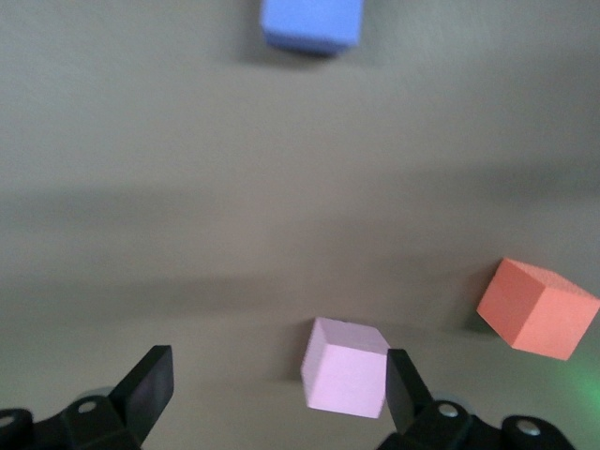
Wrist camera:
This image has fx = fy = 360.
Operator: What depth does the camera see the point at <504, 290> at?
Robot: I'd estimate 33.5 cm.
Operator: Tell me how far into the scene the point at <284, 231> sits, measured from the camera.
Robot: I'd estimate 32.0 cm.
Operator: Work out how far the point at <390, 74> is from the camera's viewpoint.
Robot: That's 28.6 cm.
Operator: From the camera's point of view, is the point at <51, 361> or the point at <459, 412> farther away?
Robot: The point at <51, 361>, I'd say.
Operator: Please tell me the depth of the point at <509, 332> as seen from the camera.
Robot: 31.6 cm.
